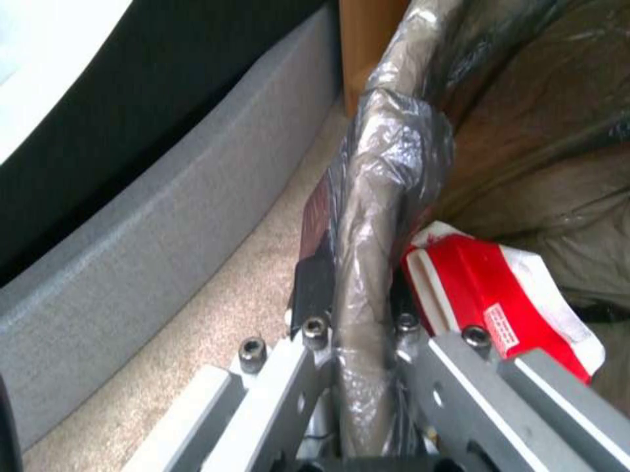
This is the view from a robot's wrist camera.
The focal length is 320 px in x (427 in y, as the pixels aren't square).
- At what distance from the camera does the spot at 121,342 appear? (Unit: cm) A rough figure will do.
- Roughly 44 cm.
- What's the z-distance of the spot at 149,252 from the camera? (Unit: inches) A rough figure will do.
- Roughly 16 in.
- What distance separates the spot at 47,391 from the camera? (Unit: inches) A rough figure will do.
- Roughly 16 in.
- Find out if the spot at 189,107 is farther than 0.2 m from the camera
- Yes.
